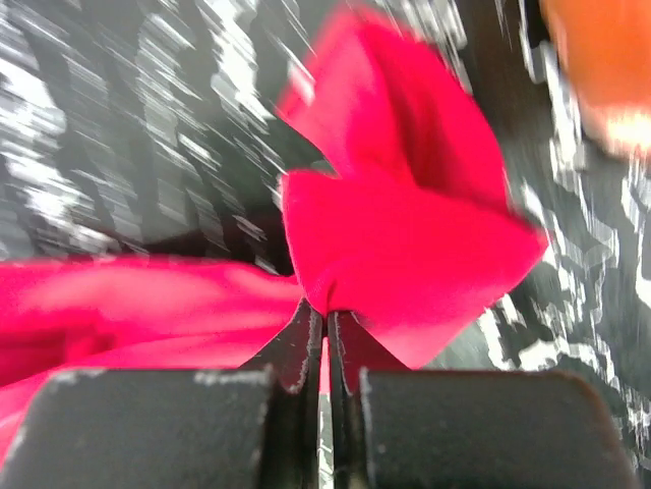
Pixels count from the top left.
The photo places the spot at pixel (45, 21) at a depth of 320 mm.
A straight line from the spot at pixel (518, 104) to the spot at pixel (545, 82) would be 18 mm long.
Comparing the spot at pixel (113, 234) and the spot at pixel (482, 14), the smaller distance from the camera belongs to the spot at pixel (482, 14).
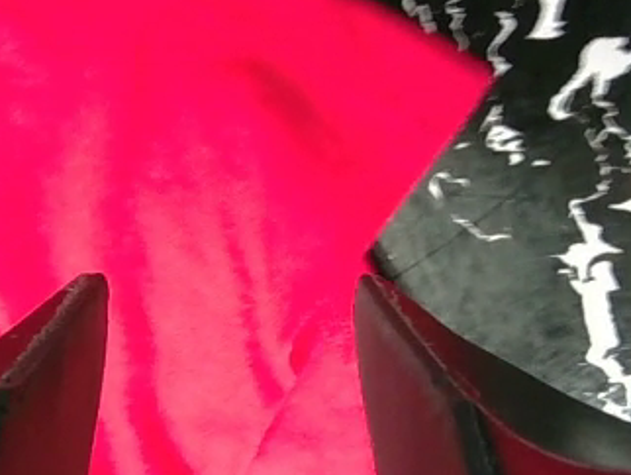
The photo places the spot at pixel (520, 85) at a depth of 172 mm.
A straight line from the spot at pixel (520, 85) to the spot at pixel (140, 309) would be 118 mm long.
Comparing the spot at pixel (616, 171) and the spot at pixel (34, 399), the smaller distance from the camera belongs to the spot at pixel (34, 399).
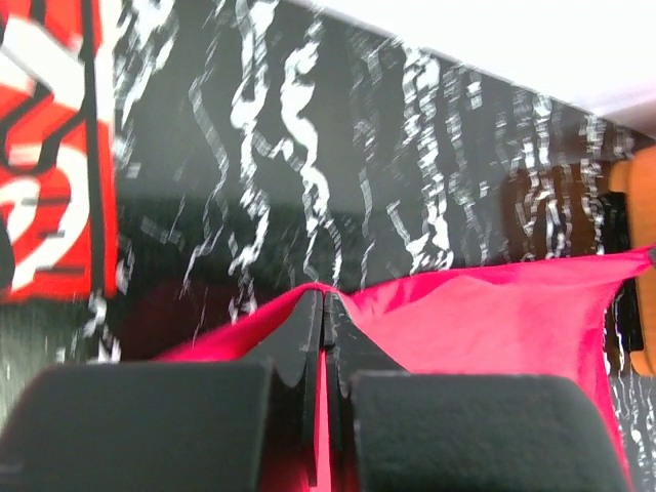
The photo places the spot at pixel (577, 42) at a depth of 387 mm.
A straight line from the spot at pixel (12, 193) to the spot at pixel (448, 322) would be 318 mm long.
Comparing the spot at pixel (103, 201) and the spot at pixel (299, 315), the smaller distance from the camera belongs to the spot at pixel (299, 315).
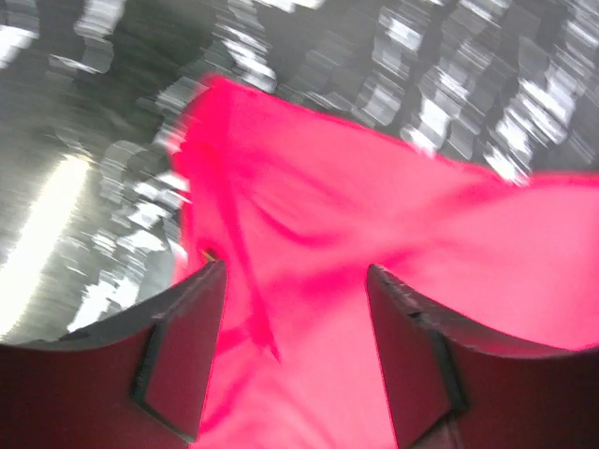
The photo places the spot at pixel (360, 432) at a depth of 347 mm.
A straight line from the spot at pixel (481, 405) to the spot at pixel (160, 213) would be 232 mm long.
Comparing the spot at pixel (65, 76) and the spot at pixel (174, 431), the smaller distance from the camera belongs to the spot at pixel (174, 431).
